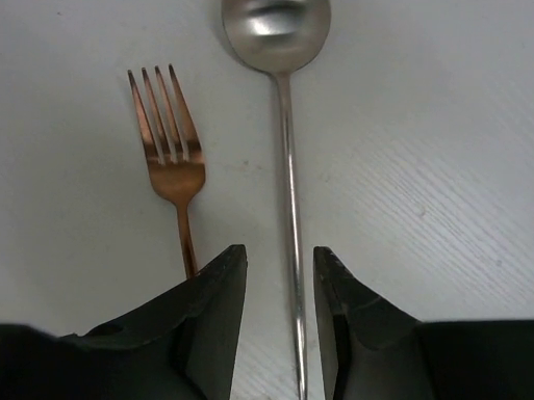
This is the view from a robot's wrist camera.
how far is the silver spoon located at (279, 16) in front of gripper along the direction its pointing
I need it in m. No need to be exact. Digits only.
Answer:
0.09
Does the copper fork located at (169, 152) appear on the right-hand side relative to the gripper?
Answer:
no
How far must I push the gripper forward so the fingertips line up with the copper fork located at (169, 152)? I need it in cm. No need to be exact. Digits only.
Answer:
6
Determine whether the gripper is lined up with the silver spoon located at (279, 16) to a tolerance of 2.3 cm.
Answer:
no
